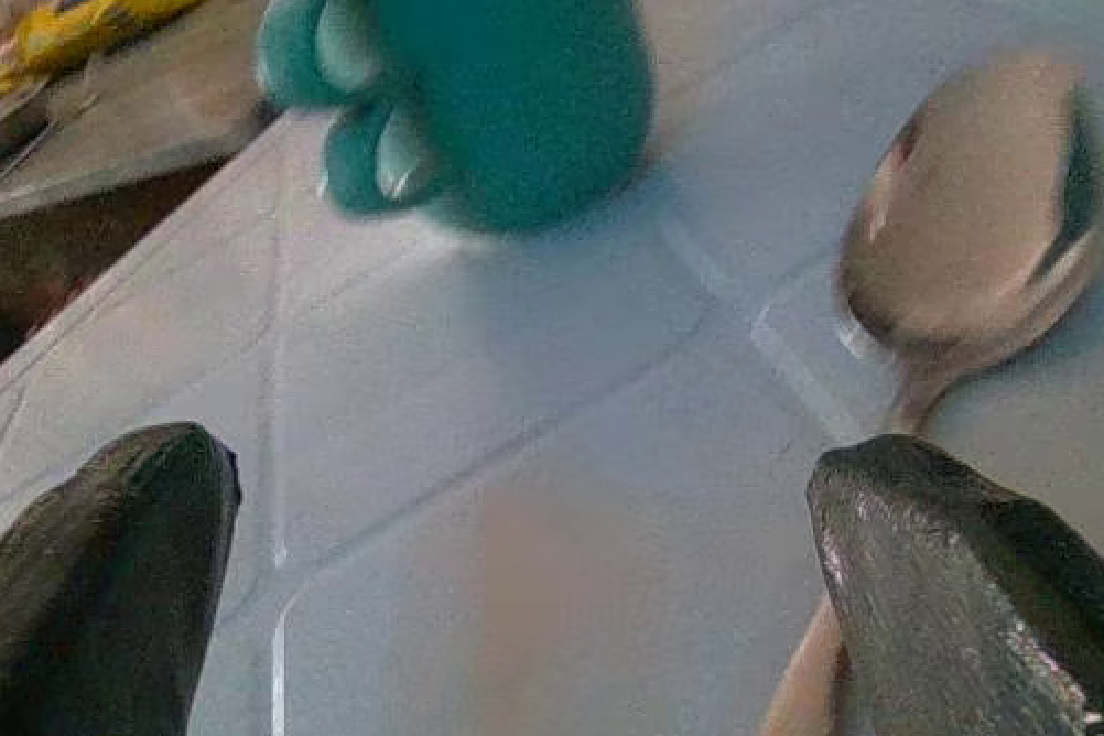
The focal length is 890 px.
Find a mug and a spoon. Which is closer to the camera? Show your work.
Mug: pixel (479, 49), depth: about 18.6 cm
Spoon: pixel (975, 241), depth: about 14.4 cm
Compare the depths: 14.4 < 18.6
Answer: spoon
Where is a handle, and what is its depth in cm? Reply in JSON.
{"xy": [294, 78], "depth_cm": 17.6}
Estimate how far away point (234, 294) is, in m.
0.324
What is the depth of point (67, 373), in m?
0.341
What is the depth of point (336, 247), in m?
0.311
